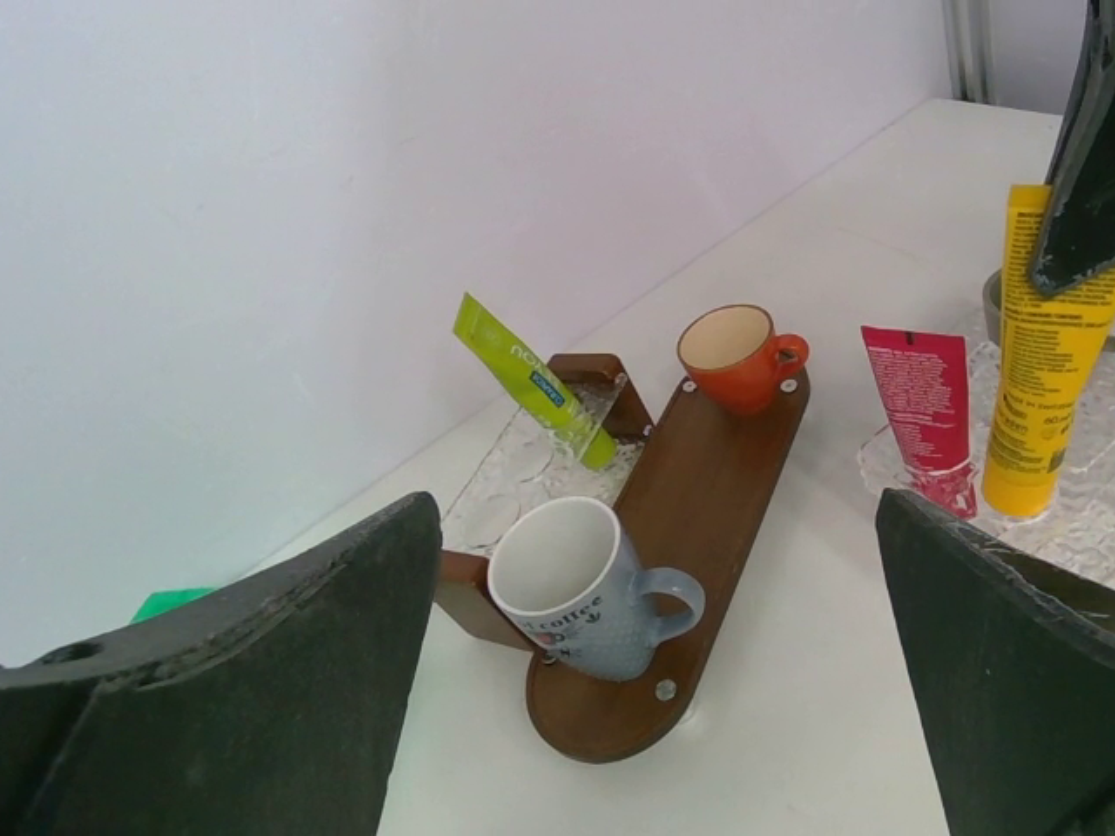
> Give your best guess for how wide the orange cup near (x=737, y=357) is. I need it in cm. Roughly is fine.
Maybe 7 centimetres.
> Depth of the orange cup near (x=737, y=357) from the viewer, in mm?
I'd estimate 492 millimetres.
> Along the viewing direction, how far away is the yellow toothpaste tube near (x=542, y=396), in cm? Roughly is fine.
49 centimetres or so.
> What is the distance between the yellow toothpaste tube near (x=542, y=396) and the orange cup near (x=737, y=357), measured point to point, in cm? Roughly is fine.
13 centimetres
